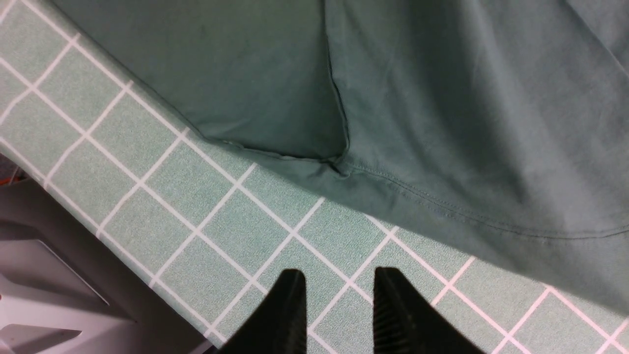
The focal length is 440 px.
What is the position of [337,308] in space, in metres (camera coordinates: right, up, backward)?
(0.009, -0.078, -0.281)

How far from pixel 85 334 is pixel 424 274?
312mm

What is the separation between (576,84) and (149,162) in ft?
0.90

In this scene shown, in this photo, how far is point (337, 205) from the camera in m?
0.28

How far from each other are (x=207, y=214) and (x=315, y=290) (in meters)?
0.08

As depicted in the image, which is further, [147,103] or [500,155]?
[147,103]

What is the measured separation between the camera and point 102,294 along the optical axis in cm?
45.3

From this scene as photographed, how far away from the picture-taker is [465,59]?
276 mm

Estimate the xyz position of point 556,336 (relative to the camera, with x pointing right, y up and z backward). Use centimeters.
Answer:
(14.3, -9.3, -27.7)

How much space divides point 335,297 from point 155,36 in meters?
0.20

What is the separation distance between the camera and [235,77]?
0.935ft

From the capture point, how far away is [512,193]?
0.876 ft

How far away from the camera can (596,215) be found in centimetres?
27.5

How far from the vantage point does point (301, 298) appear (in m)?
0.10

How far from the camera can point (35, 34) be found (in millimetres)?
290

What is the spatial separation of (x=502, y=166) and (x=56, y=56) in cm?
28.9

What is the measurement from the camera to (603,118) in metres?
0.28

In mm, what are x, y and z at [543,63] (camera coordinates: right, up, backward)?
(137, 76, -280)

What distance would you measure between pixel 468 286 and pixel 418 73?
137 mm
